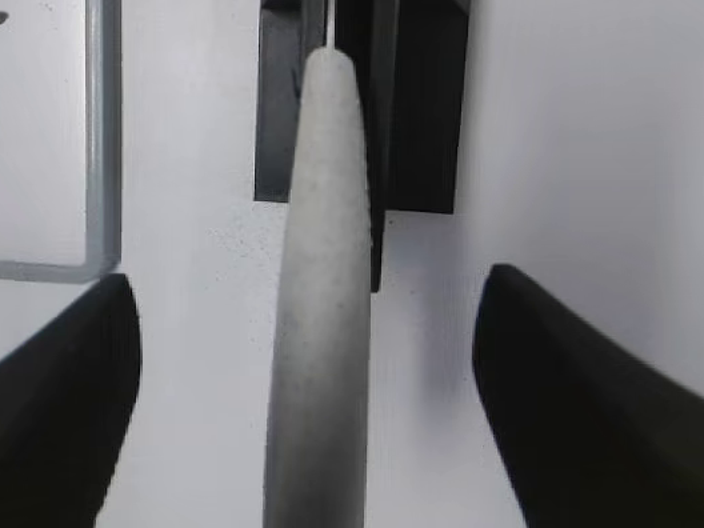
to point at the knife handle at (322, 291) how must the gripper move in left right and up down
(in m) right by 0.002 m, then up by 0.008 m
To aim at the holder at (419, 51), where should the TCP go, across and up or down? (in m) right by 0.043 m, then up by 0.018 m
